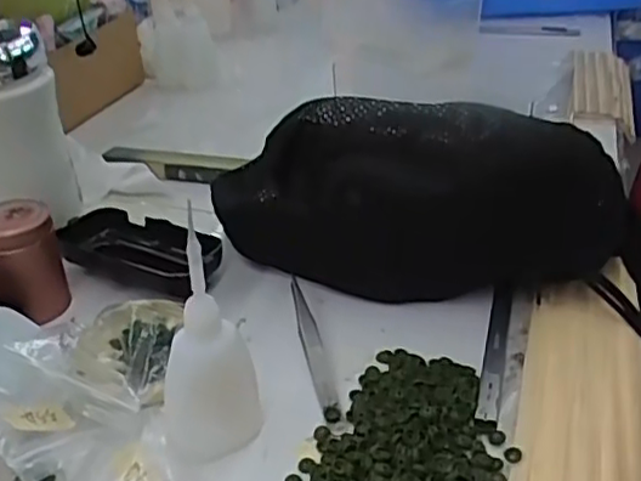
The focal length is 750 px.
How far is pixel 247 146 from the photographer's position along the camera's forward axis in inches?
39.04

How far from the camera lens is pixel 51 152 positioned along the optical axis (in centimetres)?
50.2

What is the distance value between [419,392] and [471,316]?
0.250 feet

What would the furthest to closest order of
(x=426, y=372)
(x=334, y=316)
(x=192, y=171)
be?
(x=192, y=171)
(x=334, y=316)
(x=426, y=372)

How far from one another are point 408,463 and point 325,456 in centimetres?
3.9

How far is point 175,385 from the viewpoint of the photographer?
33.6 cm

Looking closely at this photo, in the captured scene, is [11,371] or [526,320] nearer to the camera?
[11,371]

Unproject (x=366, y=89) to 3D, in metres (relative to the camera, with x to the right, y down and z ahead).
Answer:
(0.065, -0.214, 1.057)

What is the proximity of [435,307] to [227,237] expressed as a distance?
0.478 feet

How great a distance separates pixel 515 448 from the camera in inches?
13.60

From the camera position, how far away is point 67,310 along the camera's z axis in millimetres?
461

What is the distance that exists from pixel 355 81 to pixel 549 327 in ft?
2.264

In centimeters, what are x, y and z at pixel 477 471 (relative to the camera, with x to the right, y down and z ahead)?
(7.1, 10.4, 33.6)

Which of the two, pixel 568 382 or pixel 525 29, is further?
pixel 525 29

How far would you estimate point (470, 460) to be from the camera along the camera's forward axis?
1.124 ft

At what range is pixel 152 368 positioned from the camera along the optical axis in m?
0.381

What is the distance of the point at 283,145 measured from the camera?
479 mm

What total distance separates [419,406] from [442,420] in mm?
14

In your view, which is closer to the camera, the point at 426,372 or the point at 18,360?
the point at 18,360

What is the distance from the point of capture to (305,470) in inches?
13.58

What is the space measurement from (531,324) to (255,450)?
17.0 centimetres

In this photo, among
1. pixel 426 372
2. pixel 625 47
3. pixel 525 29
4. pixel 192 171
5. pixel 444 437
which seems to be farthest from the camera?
pixel 625 47

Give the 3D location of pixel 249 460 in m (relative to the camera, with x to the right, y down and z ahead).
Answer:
(-0.034, 0.104, 0.352)
